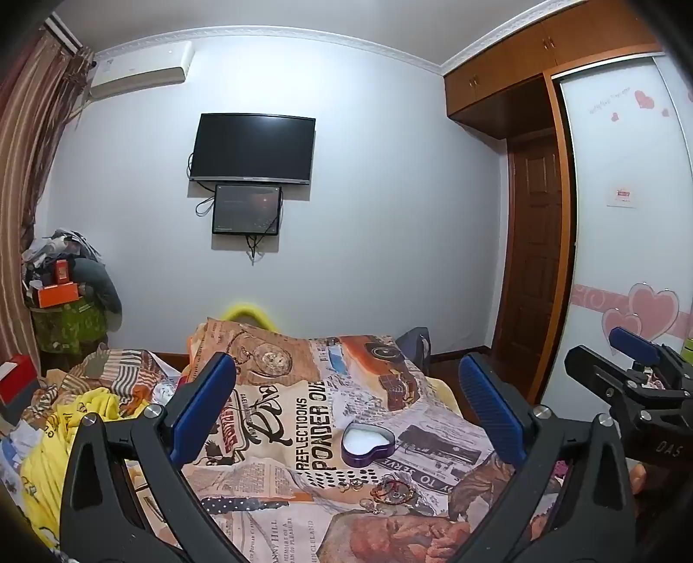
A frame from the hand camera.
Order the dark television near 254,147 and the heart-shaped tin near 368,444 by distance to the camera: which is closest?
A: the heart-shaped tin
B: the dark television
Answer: A
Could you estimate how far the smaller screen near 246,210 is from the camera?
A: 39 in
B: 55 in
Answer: B
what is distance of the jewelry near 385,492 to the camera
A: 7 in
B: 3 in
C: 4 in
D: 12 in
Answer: D
